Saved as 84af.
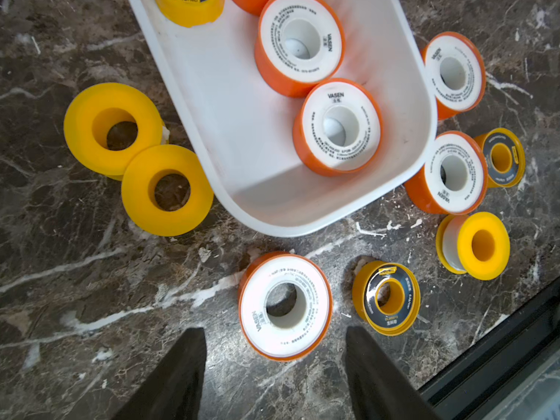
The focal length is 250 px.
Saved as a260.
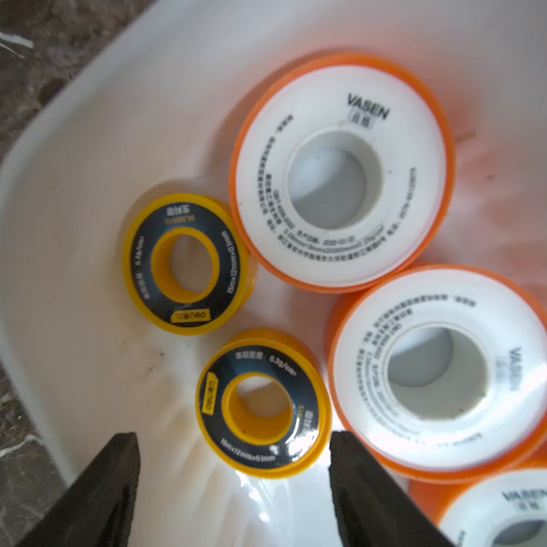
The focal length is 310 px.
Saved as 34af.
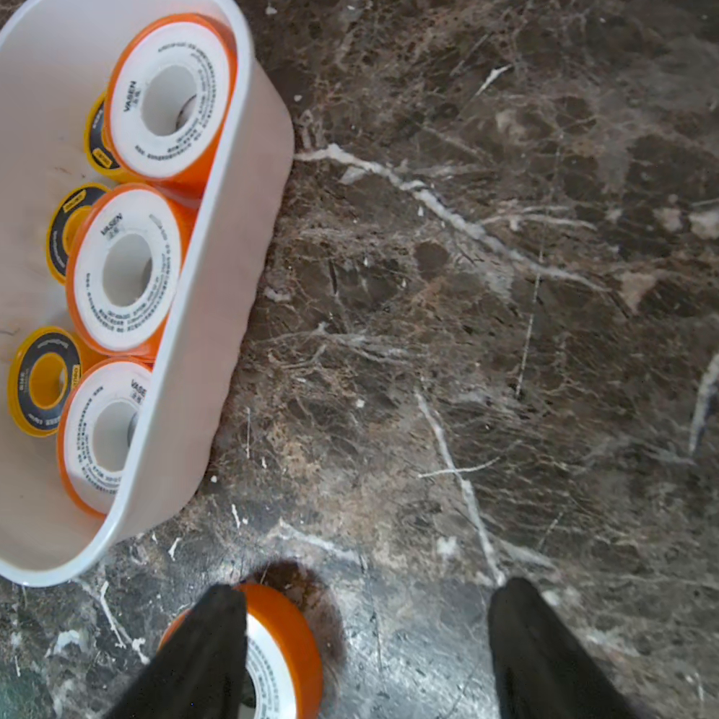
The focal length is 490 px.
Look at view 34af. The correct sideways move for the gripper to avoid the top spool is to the right.
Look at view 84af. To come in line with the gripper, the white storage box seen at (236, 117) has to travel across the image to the right.
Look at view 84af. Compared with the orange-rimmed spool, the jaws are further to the left in the image.
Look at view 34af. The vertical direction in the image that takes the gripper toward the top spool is up.
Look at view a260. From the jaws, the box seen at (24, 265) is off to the left as seen in the photo.
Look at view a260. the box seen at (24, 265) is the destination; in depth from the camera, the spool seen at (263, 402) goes closer
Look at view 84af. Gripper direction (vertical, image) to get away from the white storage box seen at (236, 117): down.
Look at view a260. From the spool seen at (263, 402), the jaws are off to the left as seen in the photo.
